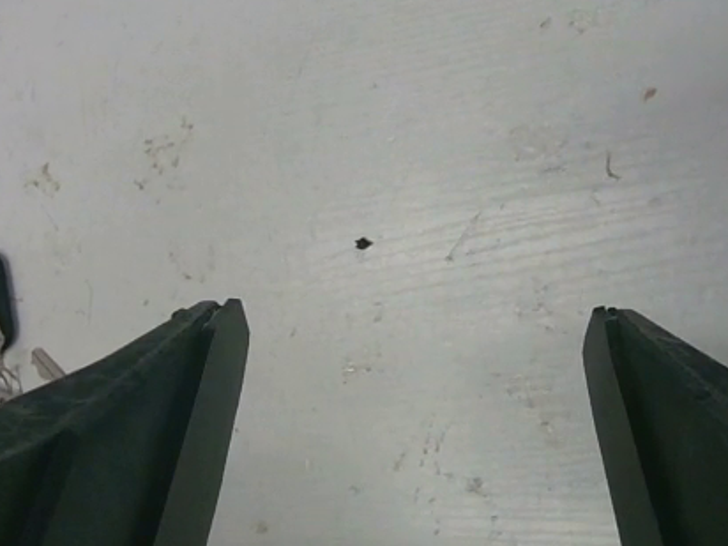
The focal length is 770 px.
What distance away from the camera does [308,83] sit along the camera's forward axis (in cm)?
30.9

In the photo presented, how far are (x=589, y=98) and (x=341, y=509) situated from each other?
17.8 cm

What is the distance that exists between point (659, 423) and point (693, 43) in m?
0.188

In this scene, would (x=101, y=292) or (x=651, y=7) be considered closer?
(x=651, y=7)

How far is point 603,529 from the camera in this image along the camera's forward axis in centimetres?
25.8

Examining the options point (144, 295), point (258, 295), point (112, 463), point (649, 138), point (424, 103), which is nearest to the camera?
point (112, 463)

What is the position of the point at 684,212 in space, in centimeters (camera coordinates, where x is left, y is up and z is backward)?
(-10.7, 2.0, -24.8)

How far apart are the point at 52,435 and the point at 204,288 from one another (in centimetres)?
24.5

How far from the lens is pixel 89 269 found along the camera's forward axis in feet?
1.159

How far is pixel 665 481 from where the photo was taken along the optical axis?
103 mm

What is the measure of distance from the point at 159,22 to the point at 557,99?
0.599 ft

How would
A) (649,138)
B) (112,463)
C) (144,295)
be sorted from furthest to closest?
1. (144,295)
2. (649,138)
3. (112,463)

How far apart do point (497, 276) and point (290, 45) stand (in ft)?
0.422

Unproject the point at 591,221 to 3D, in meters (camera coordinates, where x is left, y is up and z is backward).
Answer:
(-0.079, 0.018, -0.261)

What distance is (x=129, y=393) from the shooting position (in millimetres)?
99

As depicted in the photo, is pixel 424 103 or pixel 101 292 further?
pixel 101 292

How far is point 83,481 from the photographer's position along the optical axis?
0.282ft

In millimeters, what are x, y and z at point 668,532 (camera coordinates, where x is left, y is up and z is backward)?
(-41, -35, -102)

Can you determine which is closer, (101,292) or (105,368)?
(105,368)

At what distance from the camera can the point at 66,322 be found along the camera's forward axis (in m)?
0.358

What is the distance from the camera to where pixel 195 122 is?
33.2 cm

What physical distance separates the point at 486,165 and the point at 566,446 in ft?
0.338

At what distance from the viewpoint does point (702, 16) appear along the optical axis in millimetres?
246
